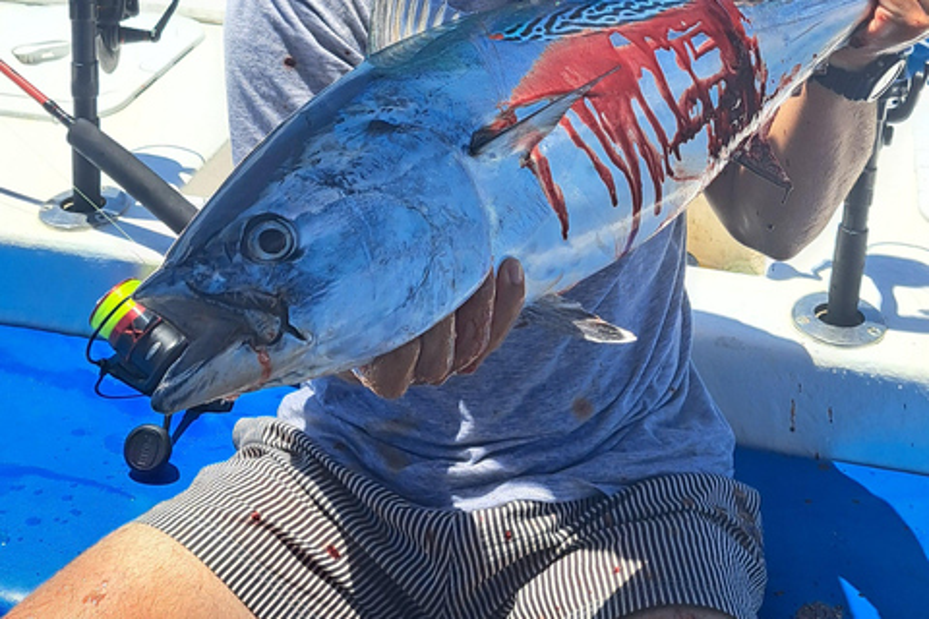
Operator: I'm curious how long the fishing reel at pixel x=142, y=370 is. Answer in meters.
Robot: 0.14
